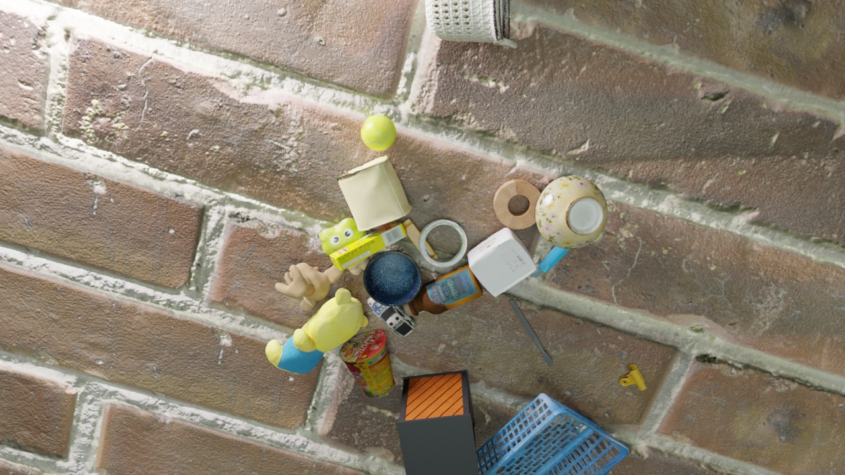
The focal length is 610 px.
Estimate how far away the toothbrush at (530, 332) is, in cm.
125.0
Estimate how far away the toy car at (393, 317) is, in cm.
123.5
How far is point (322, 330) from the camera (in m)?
1.162
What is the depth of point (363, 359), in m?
1.196
